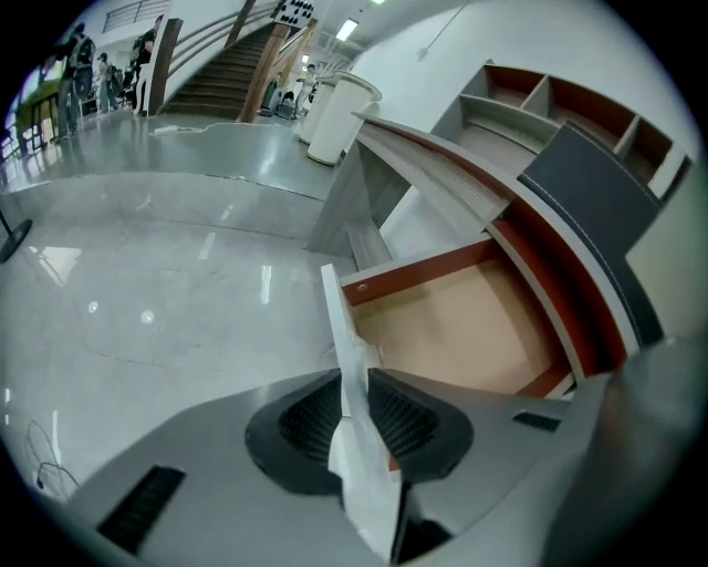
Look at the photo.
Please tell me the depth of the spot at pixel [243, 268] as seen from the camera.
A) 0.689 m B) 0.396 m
A)
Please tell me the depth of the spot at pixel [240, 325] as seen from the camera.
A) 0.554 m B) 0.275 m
A)
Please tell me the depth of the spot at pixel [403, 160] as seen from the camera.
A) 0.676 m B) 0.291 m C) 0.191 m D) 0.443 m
B)
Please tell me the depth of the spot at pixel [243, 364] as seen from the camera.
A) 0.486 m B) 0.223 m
A)
